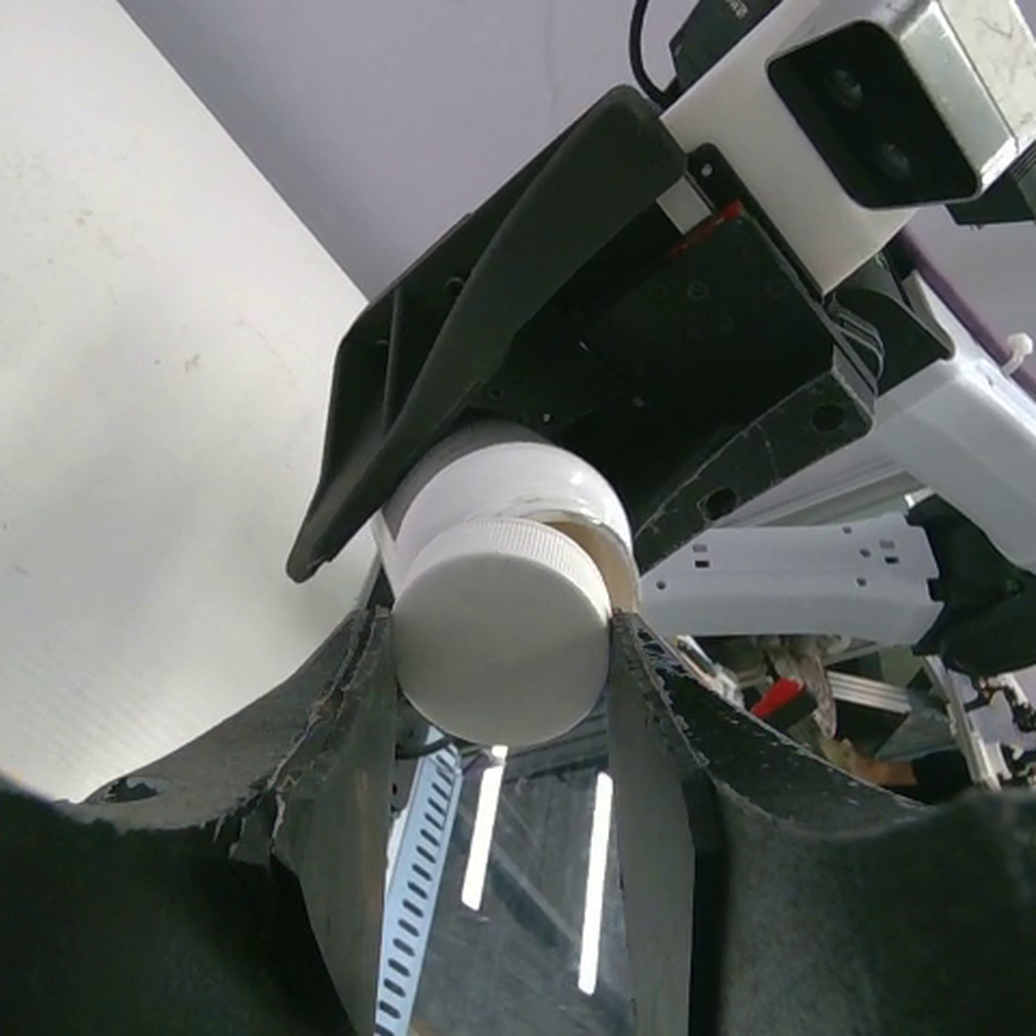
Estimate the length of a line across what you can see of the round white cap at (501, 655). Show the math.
True span ~ 3.9 cm
Endpoints: (501, 521), (501, 743)
Span in the image = 743 - 521 = 222 px
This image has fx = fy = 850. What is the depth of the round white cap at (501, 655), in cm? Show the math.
Distance = focal length * true span / span in the image = 850 * 3.9 / 222 = 14.9 cm
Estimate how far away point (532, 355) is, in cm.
22.2
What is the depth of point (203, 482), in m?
0.47
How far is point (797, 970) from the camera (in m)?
0.05
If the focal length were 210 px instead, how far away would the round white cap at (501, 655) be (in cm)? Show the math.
Distance = focal length * true span / span in the image = 210 * 3.9 / 222 = 3.7 cm
